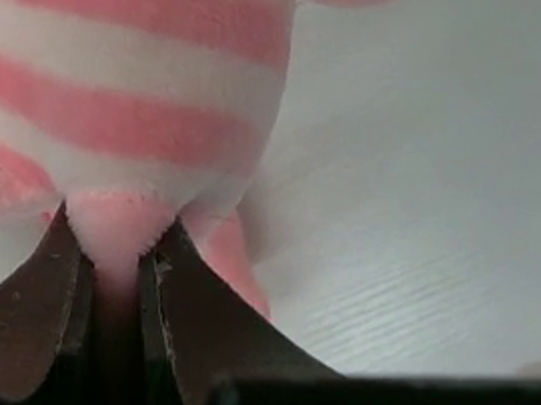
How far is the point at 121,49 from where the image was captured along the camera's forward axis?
11.9 cm

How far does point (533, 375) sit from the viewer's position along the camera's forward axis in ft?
0.124

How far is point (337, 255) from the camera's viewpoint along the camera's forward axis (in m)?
0.413

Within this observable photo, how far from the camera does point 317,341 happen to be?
0.423m

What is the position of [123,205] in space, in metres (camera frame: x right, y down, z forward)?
(-0.023, 0.000, 0.122)

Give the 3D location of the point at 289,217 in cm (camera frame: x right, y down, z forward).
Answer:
(0.9, 0.7, 41.0)

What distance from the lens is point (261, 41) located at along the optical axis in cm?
13.0

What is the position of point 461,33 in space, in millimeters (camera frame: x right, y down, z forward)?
(91, -82, 388)

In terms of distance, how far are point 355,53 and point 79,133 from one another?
0.943ft

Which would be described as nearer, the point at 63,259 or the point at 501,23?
the point at 63,259

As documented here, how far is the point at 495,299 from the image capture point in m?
0.413

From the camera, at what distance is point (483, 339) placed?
0.417 m

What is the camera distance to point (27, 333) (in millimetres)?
81

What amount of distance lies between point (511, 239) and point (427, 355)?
0.071 metres

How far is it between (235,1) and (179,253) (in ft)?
0.140

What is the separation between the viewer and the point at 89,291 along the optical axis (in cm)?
9.6

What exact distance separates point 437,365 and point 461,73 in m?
0.146

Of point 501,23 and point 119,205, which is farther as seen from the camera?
point 501,23

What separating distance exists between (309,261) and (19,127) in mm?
300

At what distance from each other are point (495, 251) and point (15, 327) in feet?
1.155
